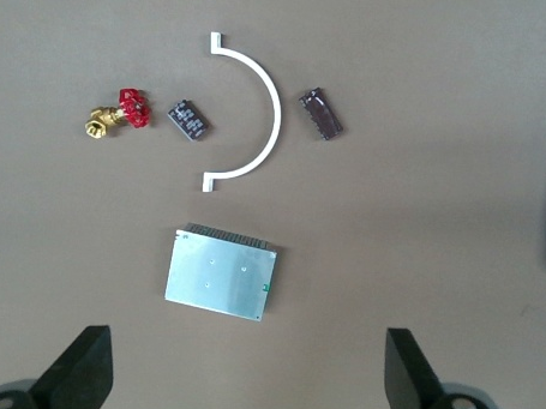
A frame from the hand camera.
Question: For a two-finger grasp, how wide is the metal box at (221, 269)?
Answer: Approximately 12.9 cm

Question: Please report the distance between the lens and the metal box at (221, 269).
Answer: Approximately 59.5 cm

